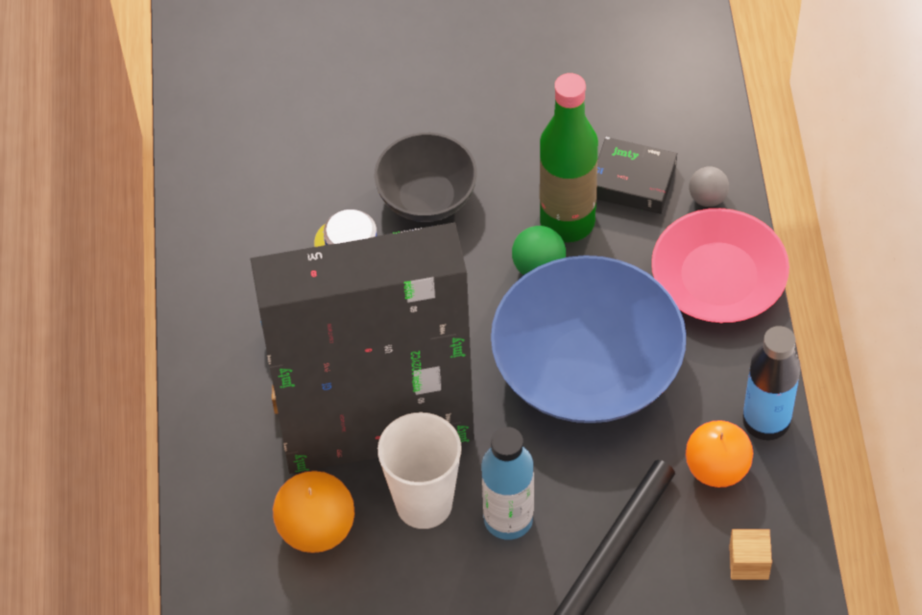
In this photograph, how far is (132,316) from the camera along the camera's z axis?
128.86 inches

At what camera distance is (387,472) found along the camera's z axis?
2193 mm

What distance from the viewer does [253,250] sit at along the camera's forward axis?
2.472 meters

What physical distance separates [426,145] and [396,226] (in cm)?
9.7

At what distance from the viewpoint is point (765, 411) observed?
228.2cm

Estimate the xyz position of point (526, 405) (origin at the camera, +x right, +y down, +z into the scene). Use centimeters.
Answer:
(6.7, 9.9, 235.8)

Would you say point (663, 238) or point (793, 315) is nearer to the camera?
point (663, 238)

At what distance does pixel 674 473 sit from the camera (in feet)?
7.523

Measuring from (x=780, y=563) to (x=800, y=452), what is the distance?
0.127 m

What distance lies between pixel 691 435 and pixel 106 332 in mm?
949

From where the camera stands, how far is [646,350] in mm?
2378

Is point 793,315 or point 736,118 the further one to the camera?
point 793,315

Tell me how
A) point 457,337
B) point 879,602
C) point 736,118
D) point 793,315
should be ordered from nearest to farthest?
point 457,337 → point 736,118 → point 879,602 → point 793,315

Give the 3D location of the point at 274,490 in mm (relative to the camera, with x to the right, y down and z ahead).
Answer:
(-187, 183, 2313)

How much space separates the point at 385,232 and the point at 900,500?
0.951 m

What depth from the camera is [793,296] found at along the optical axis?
134.65 inches

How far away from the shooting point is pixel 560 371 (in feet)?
7.790
